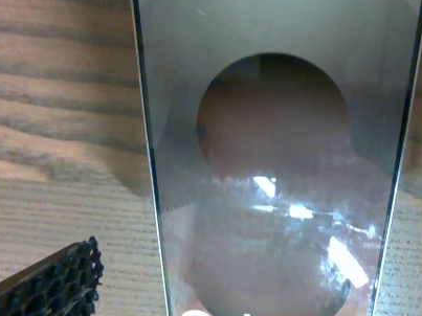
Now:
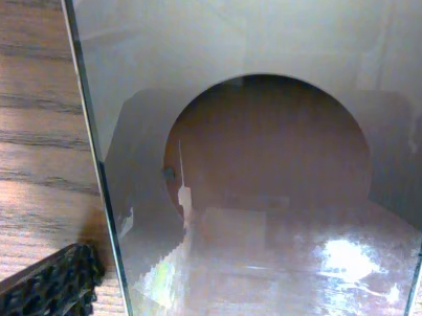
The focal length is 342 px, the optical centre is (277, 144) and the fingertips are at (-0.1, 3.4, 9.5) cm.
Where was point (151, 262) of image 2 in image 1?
[182, 204]
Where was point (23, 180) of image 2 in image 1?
[84, 140]
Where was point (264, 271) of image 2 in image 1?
[270, 212]
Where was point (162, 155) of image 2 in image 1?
[196, 116]
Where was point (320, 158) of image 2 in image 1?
[315, 122]
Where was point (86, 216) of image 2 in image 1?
[132, 170]
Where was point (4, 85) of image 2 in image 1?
[79, 65]
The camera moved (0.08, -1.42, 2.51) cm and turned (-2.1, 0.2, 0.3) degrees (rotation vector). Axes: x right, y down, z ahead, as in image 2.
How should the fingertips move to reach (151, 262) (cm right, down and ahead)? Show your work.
Same point in image 1: (182, 204)
Lens distortion: small
Corrected for the turn = (182, 204) rotated by (2.1, -0.2, -0.3) degrees = (182, 192)
Parallax in y = 192 - 262 = -70 px
Pixels from centre = 192 - 144 = 48 px
Depth = (focal length * move down - pixels from centre * move ahead) / parallax = (342 * (-1.42) - 48 * 2.51) / (-70) = (-485.64 - 120.48) / (-70) = -606.12 / (-70) = 8.7 cm
Right of the camera = (x - centre x) * depth / focal length = (151 - 277) * 8.7 / 342 = -3.2 cm
Down from the camera = (y - centre y) * depth / focal length = (262 - 144) * 8.7 / 342 = 3.0 cm
Offset = (right, down, depth) - fingertips = (-3.2, 3.0, 8.7) - (-0.1, 3.4, 9.5) = (-3.1, -0.4, -0.8) cm
Is that point where the fingertips would close? maybe
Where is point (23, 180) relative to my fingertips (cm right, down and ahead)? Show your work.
Same point in image 1: (84, 140)
Lens distortion: small
Corrected for the turn = (84, 140) rotated by (2.1, -0.2, -0.3) degrees = (82, 128)
Parallax in x = 82 - 23 = 59 px
Pixels from centre = 82 - 277 = -195 px
Depth = (focal length * move right - pixels from centre * move ahead) / parallax = (342 * 0.08 - (-195) * 2.51) / 59 = (27.36 - (-489.45)) / 59 = 516.81 / 59 = 8.8 cm
Right of the camera = (x - centre x) * depth / focal length = (23 - 277) * 8.8 / 342 = -6.5 cm
Down from the camera = (y - centre y) * depth / focal length = (180 - 144) * 8.8 / 342 = 0.9 cm
Offset = (right, down, depth) - fingertips = (-6.5, 0.9, 8.8) - (-0.1, 3.4, 9.5) = (-6.4, -2.5, -0.7) cm
Is that point where the fingertips would close? no
